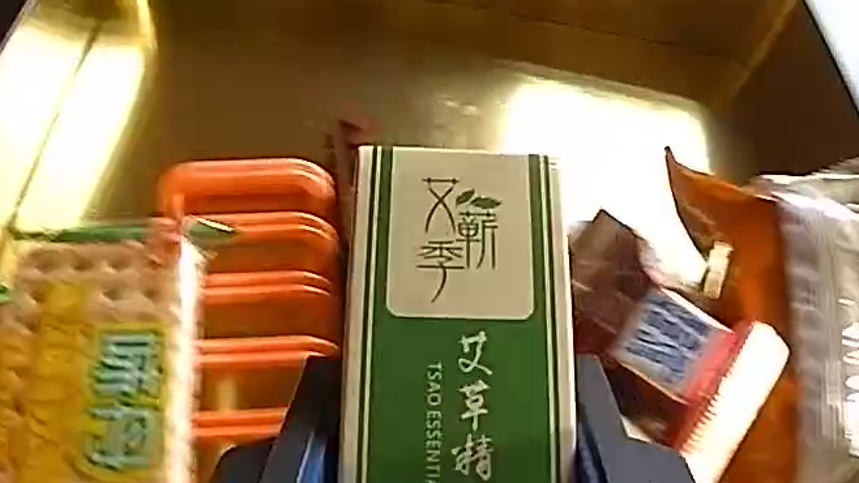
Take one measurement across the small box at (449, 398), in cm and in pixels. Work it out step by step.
Real size ≈ 2.9 cm
Opposite edges: (343, 398), (572, 398)
Size in the image = 572 − 343 = 229 px
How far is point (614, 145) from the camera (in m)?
0.293
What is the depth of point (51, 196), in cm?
22.8
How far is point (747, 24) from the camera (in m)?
0.324
